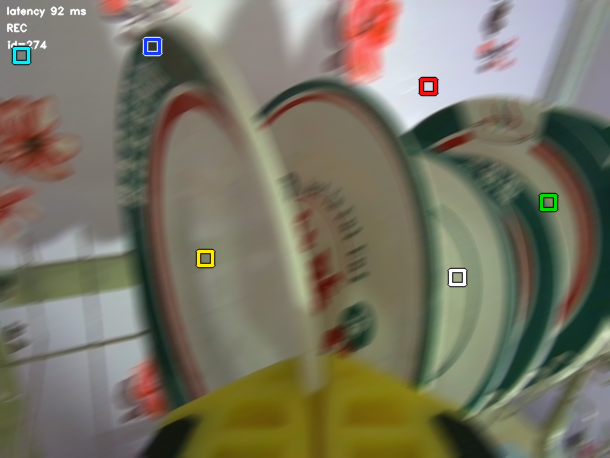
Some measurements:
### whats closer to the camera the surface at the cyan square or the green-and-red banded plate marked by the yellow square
the green-and-red banded plate marked by the yellow square

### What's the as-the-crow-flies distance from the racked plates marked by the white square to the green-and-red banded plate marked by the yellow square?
12.8 cm

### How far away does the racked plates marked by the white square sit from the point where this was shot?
19.3 cm

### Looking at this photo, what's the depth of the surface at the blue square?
13.1 cm

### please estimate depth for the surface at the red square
47.9 cm

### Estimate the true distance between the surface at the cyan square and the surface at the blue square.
23.3 cm

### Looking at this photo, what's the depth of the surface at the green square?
22.0 cm

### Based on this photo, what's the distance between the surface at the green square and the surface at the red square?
31.0 cm

